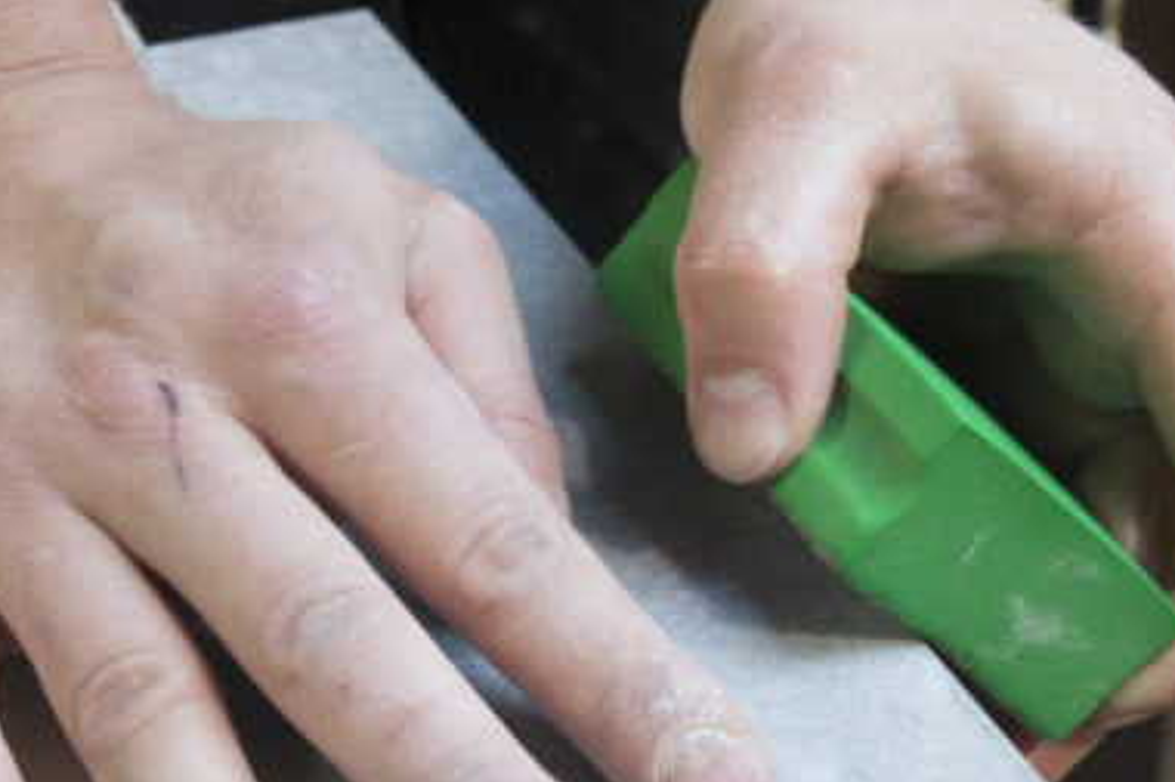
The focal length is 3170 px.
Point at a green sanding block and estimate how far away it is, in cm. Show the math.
Position in the image: (932, 505)
Opposite edges: (629, 233), (1123, 678)
Size in pixels = √((1123 − 629)² + (678 − 233)²) = 665 px
True size ≈ 11.9 cm
Distance from the camera = focal length × true size ÷ size in pixels = 3170 × 11.9 ÷ 665 = 56.7 cm
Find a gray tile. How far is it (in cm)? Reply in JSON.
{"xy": [718, 591], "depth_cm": 59.1}
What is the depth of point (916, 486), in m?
0.561
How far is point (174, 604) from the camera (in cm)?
58.5
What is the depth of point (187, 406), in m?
0.584
